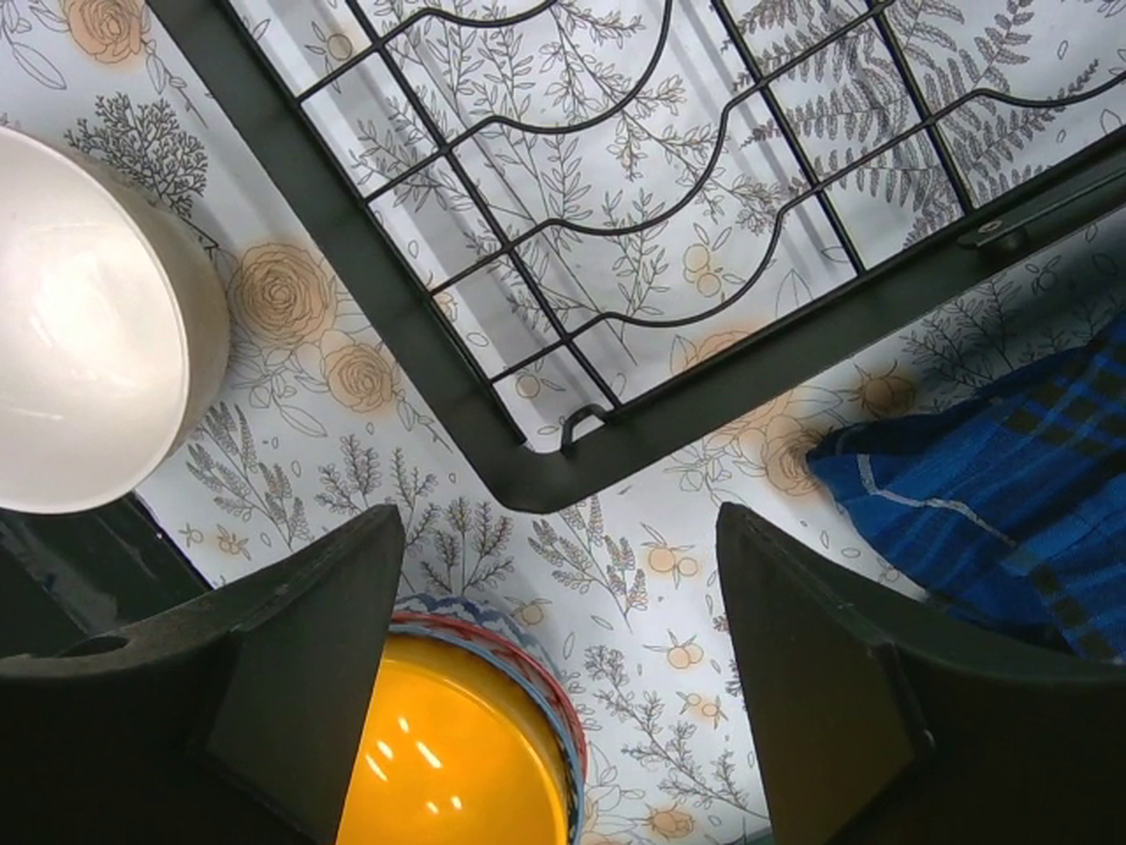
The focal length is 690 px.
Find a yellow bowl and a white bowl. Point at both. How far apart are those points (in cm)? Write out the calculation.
Yellow bowl: pixel (460, 761), depth: about 25.1 cm
White bowl: pixel (115, 330), depth: about 25.4 cm
Gap across the image: about 20.3 cm
Depth gap = 25.4 - 25.1 = 0.3 cm
Distance = sqrt(gap across the image^2 + depth gap^2) = sqrt(20.3^2 + 0.3^2) = 20.3 cm
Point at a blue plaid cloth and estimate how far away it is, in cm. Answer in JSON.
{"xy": [991, 497], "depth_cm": 20.9}
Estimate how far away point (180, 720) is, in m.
0.065
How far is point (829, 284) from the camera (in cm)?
24.3
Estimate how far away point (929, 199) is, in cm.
23.2
